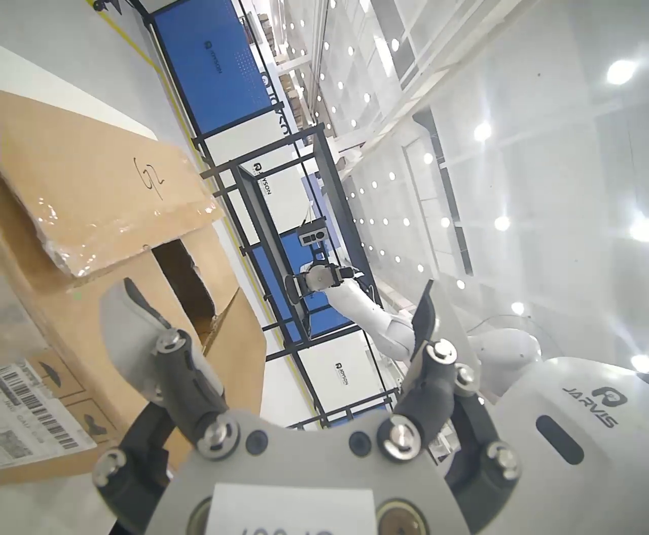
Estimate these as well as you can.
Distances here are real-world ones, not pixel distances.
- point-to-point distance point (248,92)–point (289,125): 59 cm
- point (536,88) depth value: 358 cm
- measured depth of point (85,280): 14 cm
